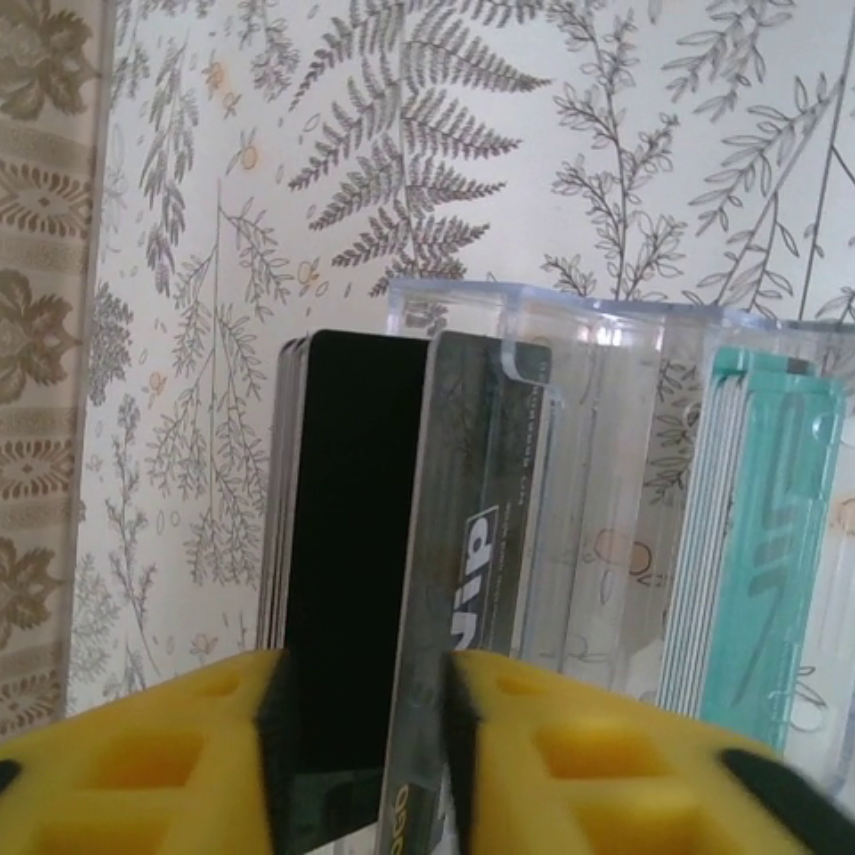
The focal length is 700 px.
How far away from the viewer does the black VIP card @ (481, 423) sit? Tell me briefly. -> Estimated at 11.6 cm.
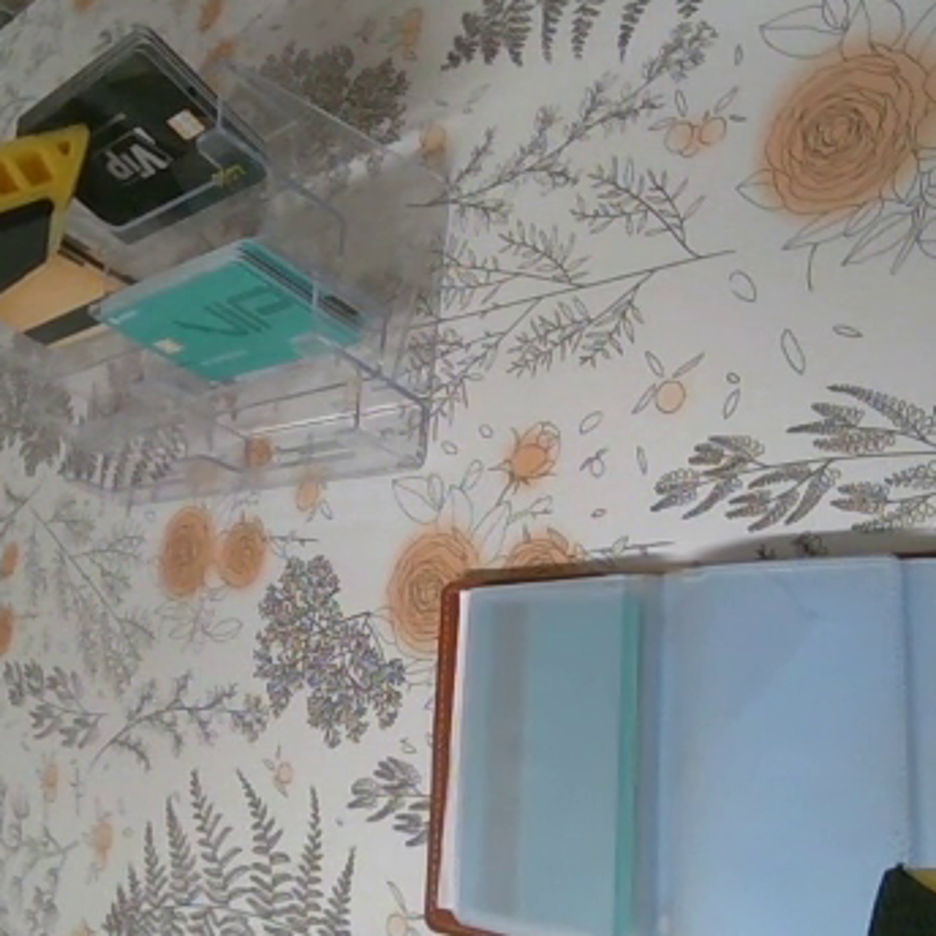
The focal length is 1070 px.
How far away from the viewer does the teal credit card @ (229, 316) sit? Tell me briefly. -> Estimated at 35.9 cm.
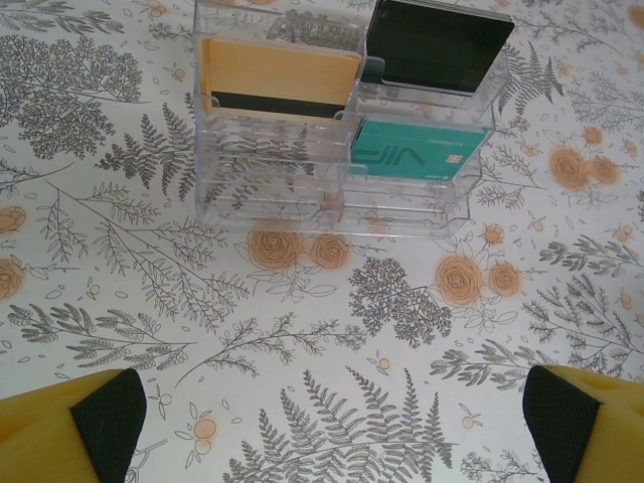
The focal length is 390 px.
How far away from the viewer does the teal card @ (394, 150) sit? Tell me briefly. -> Estimated at 27.0 cm.
